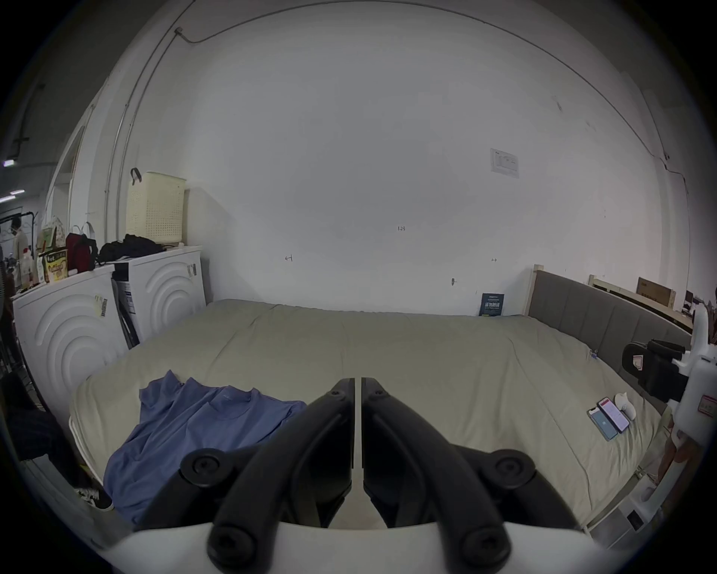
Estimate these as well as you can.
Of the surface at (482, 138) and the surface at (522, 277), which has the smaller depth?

surface at (482, 138)

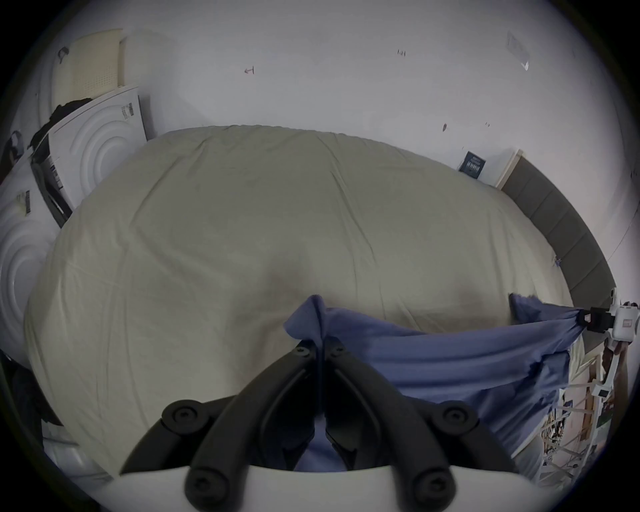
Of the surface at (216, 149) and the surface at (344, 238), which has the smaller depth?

surface at (344, 238)

